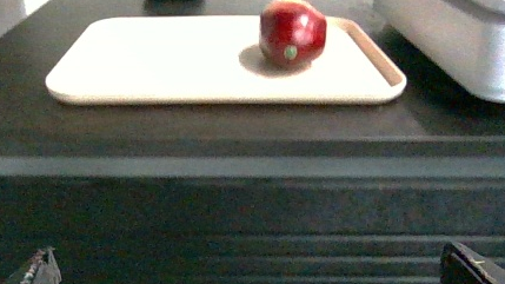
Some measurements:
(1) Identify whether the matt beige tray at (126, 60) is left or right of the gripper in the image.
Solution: left
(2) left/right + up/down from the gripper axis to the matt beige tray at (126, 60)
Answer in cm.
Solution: left 8.5 cm and down 8.8 cm
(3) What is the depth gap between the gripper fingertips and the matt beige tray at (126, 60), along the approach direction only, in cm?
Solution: 38.2 cm
